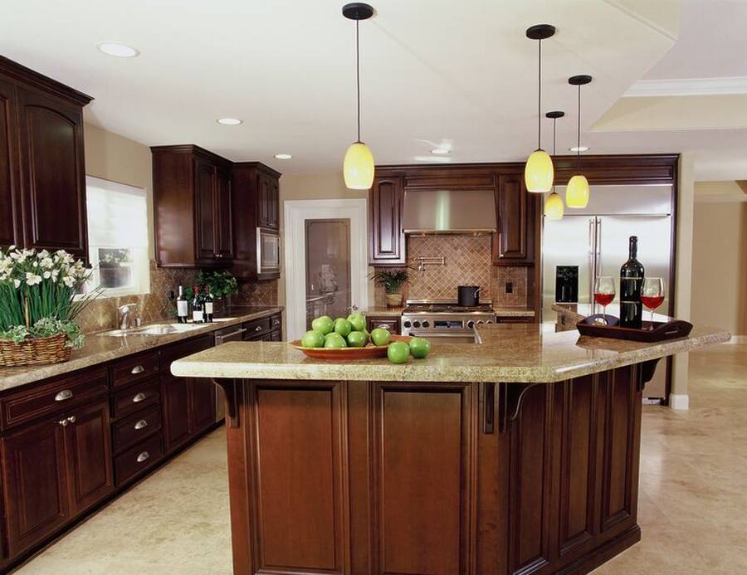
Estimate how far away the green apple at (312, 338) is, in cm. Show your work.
Endpoints: (301, 340), (324, 339)
True size ≈ 8.6 cm
Apparent size = √((324 - 301)² + (340 - 339)²) = 23 px
Focal length ≈ 520 px
Distance from the camera = focal length · true size / apparent size = 520 · 8.6 / 23 = 194.4 cm
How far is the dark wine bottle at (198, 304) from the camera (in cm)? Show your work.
Endpoints: (198, 286), (198, 322)
True size ≈ 30.8 cm
Apparent size = 322 - 286 = 36 px
Distance from the camera = focal length · true size / apparent size = 520 · 30.8 / 36 = 444.9 cm
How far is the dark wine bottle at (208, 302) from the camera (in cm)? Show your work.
Endpoints: (208, 286), (208, 322)
True size ≈ 30.7 cm
Apparent size = 322 - 286 = 36 px
Distance from the camera = focal length · true size / apparent size = 520 · 30.7 / 36 = 443.4 cm
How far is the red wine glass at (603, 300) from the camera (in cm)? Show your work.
Endpoints: (610, 276), (602, 318)
True size ≈ 21.0 cm
Apparent size = √((610 - 602)² + (318 - 276)²) = 43 px
Distance from the camera = focal length · true size / apparent size = 520 · 21.0 / 43 = 254.0 cm
